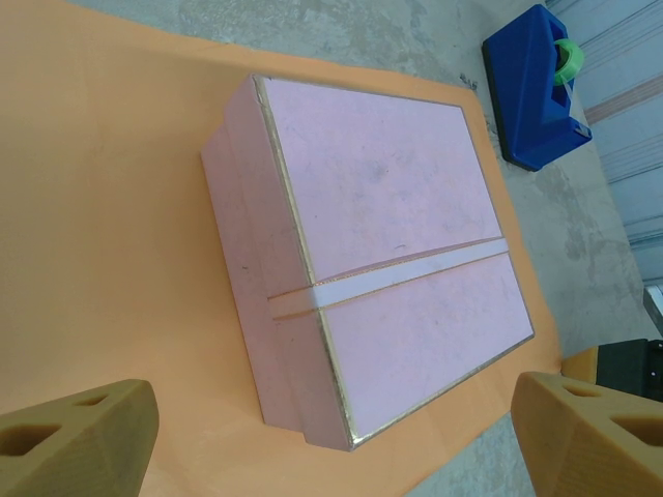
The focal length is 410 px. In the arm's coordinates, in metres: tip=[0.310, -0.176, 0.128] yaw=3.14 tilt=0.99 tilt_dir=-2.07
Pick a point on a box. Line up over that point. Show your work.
Box: pixel (376, 289)
Spot straight below the gripper: (180, 396)
Offset right in the image ≈ 0.052 m
Offset up in the image ≈ 0.042 m
Image right, in the arm's axes = (cos(yaw), sin(yaw)) = (cos(3.14), sin(3.14)) = (-1.000, 0.002)
Image up, in the arm's axes = (-sin(yaw), cos(yaw)) = (-0.002, -1.000)
Move = offset right × image right + offset up × image up = 0.052 × (-1.000, 0.002) + 0.042 × (-0.002, -1.000) = (-0.052, -0.042) m
Target = tip + move = (0.310, -0.176) + (-0.052, -0.042) = (0.258, -0.218) m
Length of the move = √((-0.052)² + (-0.042)²) = 0.067 m
Lined up to begin with (within 0.02 m)? 0.067 ≥ 0.02, so no
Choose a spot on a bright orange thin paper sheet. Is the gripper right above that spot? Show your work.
Bright orange thin paper sheet: pixel (116, 287)
Spot straight below the gripper: (180, 396)
Offset right in the image ≈ -0.034 m
Offset up in the image ≈ 0.044 m
Image right, in the arm's axes = (cos(yaw), sin(yaw)) = (cos(3.14), sin(3.14)) = (-1.000, 0.002)
Image up, in the arm's axes = (-sin(yaw), cos(yaw)) = (-0.002, -1.000)
Move = offset right × image right + offset up × image up = -0.034 × (-1.000, 0.002) + 0.044 × (-0.002, -1.000) = (0.034, -0.044) m
Target = tip + move = (0.310, -0.176) + (0.034, -0.044) = (0.344, -0.220) m
Length of the move = √(0.034² + (-0.044)²) = 0.056 m
Lined up (within 0.02 m)? 0.056 ≥ 0.02, so no
